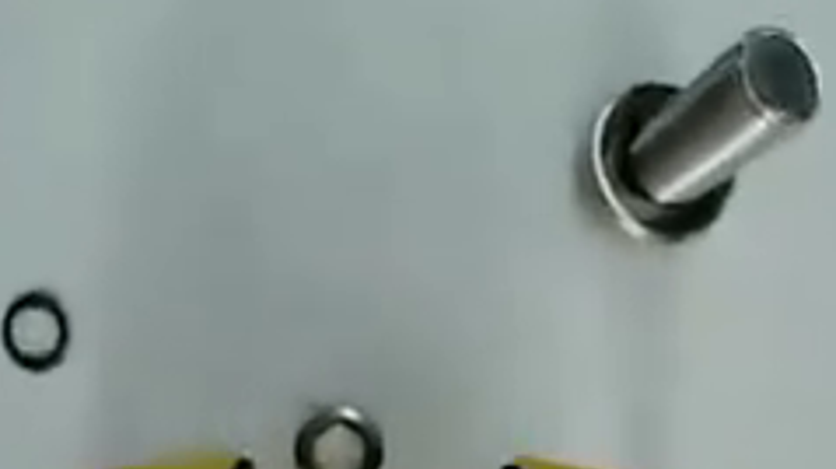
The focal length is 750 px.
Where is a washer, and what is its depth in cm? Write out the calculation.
Location: (337, 449)
Opposite edges: (295, 451), (383, 451)
Apparent size = 383 - 295 = 88 px
Actual size ≈ 1.8 cm
Distance from the camera = focal length × actual size / apparent size = 750 × 1.8 / 88 = 15.3 cm
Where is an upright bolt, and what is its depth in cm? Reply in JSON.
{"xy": [711, 134], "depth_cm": 11.5}
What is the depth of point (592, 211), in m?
0.16
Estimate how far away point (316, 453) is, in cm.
14.6
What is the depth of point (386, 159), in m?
0.17
